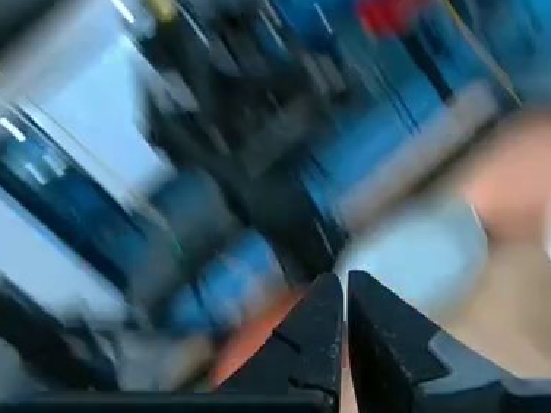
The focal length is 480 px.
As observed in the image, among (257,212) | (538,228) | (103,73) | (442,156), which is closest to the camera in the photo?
(538,228)

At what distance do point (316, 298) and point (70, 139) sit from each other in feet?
11.003

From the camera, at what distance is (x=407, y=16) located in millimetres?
2428

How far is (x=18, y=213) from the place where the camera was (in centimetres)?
330.6

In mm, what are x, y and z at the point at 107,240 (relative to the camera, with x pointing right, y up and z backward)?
(-1209, -243, -3463)

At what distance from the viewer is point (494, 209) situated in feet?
1.866

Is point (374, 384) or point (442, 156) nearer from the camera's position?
point (374, 384)

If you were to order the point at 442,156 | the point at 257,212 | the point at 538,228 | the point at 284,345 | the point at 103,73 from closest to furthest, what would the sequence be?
the point at 284,345 → the point at 538,228 → the point at 257,212 → the point at 442,156 → the point at 103,73

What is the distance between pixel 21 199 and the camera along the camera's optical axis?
10.877 ft

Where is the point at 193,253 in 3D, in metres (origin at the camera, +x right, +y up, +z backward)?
(-0.176, -0.101, -1.034)

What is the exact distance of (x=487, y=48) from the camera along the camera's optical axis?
10.442ft

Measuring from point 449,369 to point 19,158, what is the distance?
3656 millimetres

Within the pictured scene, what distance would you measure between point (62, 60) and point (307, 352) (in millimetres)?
3532

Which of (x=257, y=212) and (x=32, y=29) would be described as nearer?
(x=257, y=212)

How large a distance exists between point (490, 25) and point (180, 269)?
3019mm

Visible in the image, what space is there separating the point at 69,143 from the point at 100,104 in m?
0.329

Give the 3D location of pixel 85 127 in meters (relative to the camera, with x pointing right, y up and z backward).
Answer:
(-1.229, 0.513, -3.120)

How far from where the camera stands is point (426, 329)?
0.073 metres

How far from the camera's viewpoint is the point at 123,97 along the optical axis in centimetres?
311.2

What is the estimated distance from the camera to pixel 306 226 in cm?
67.4

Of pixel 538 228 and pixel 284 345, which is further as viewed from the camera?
pixel 538 228

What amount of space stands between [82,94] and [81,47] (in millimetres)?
337

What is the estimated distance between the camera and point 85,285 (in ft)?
11.333
